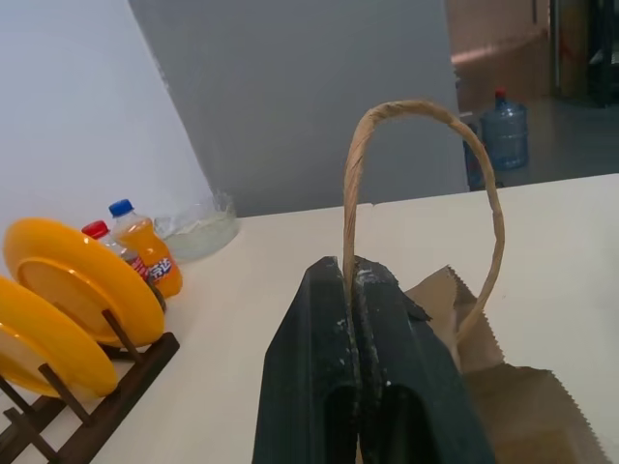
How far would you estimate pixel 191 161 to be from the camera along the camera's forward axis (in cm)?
79.3

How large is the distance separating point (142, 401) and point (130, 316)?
0.09 metres

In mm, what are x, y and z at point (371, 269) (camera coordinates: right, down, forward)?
(13, 7, 81)

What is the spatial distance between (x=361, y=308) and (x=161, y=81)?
0.79 m

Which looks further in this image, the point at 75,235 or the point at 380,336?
the point at 75,235

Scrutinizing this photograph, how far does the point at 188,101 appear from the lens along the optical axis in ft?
2.46

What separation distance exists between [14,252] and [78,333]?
117 mm

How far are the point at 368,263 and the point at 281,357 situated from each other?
0.03m

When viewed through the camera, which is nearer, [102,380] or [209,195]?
[102,380]

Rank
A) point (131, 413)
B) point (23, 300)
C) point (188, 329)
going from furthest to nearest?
point (188, 329), point (131, 413), point (23, 300)

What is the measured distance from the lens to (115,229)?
1.591ft

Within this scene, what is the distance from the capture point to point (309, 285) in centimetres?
7.7

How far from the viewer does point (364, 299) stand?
0.07 meters

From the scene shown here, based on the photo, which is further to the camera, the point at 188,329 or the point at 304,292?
the point at 188,329

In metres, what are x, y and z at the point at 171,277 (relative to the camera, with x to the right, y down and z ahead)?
(-0.194, 0.062, 0.538)

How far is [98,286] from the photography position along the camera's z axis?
35.7 cm

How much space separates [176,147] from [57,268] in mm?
464

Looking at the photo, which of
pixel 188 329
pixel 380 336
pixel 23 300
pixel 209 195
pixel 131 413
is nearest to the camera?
pixel 380 336

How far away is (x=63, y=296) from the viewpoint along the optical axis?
0.37m

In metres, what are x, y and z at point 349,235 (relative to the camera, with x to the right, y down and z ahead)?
(0.009, 0.000, 0.088)

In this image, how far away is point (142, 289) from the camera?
1.215 ft

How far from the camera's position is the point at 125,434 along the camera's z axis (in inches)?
13.80

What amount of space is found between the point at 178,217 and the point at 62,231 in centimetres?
38.8
